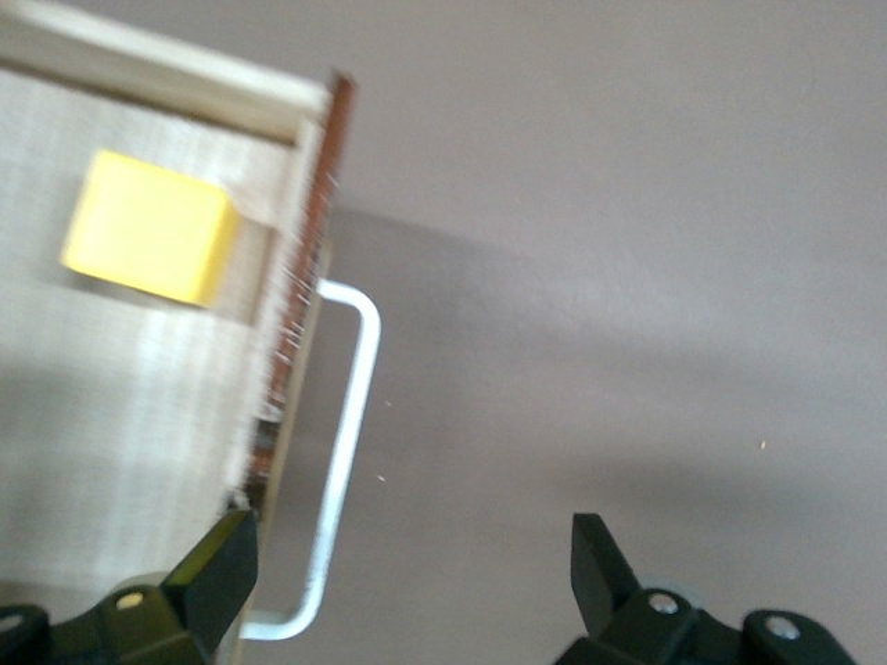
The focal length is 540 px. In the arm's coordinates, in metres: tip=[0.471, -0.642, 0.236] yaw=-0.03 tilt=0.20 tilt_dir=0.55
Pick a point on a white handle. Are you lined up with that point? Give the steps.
White handle: pixel (264, 624)
Spot straight below the gripper: (381, 429)
Gap right in the image ≈ -0.061 m
Gap up in the image ≈ -0.066 m
Image right, in the arm's axes = (cos(yaw), sin(yaw)) = (cos(-0.03), sin(-0.03)) = (1.000, -0.030)
Image up, in the arm's axes = (-sin(yaw), cos(yaw)) = (0.030, 1.000)
Move = gap right · image right + gap up · image up = -0.061 · (1.000, -0.030) + (-0.066) · (0.030, 1.000) = (-0.063, -0.064) m
New position = tip + move = (0.471, -0.642) + (-0.063, -0.064) = (0.408, -0.706) m
Length of the move = √((-0.063)² + (-0.064)²) = 0.090 m
Lined up (within 0.02 m)? 0.090 ≥ 0.02, so no
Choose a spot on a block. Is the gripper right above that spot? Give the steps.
Block: pixel (153, 229)
Spot straight below the gripper: (381, 429)
Gap right in the image ≈ -0.098 m
Gap up in the image ≈ 0.110 m
Image right, in the arm's axes = (cos(yaw), sin(yaw)) = (cos(-0.03), sin(-0.03)) = (1.000, -0.030)
Image up, in the arm's axes = (-sin(yaw), cos(yaw)) = (0.030, 1.000)
Move = gap right · image right + gap up · image up = -0.098 · (1.000, -0.030) + 0.110 · (0.030, 1.000) = (-0.095, 0.113) m
New position = tip + move = (0.471, -0.642) + (-0.095, 0.113) = (0.376, -0.529) m
Length of the move = √((-0.095)² + 0.113²) = 0.148 m
Lined up (within 0.02 m)? 0.148 ≥ 0.02, so no
